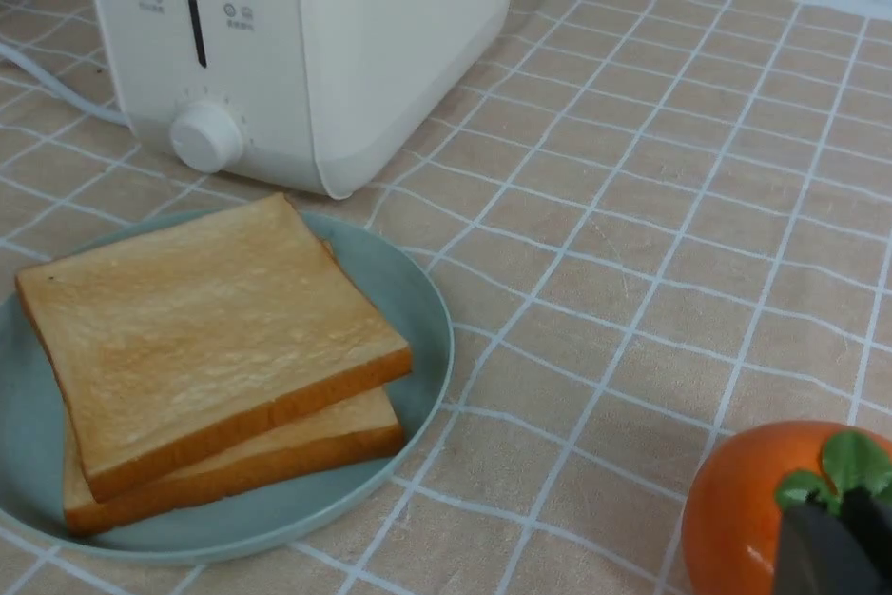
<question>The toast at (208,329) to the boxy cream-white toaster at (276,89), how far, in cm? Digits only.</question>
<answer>12.1</answer>
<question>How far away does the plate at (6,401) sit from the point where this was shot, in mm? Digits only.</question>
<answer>335</answer>
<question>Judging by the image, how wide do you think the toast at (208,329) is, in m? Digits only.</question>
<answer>0.112</answer>
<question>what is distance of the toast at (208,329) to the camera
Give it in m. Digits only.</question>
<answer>0.325</answer>
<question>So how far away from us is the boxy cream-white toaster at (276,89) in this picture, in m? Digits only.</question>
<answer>0.379</answer>
